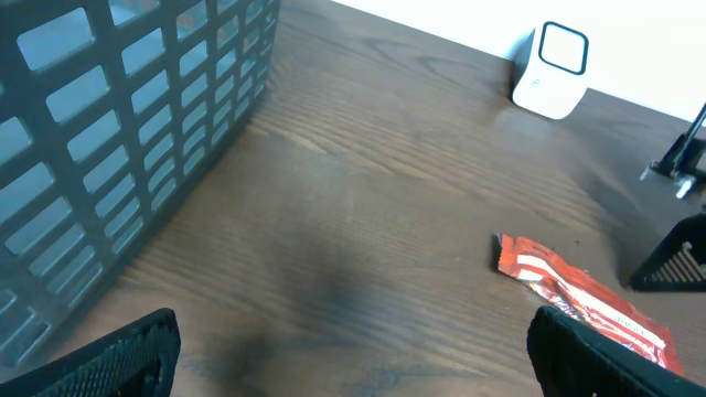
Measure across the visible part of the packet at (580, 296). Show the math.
Real span: about 18.8 cm
Opposite edges: (501, 244), (677, 359)
Span in pixels = sqrt((677 - 501)^2 + (359 - 244)^2) = 210 px
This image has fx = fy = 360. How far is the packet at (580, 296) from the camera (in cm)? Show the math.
Depth = focal length * real span / span in pixels = 360 * 18.8 / 210 = 32.2 cm
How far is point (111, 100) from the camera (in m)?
0.155
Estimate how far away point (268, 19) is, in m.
0.277
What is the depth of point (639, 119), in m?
0.591
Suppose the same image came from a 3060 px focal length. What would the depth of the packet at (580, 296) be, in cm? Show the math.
Depth = focal length * real span / span in pixels = 3060 * 18.8 / 210 = 273.9 cm
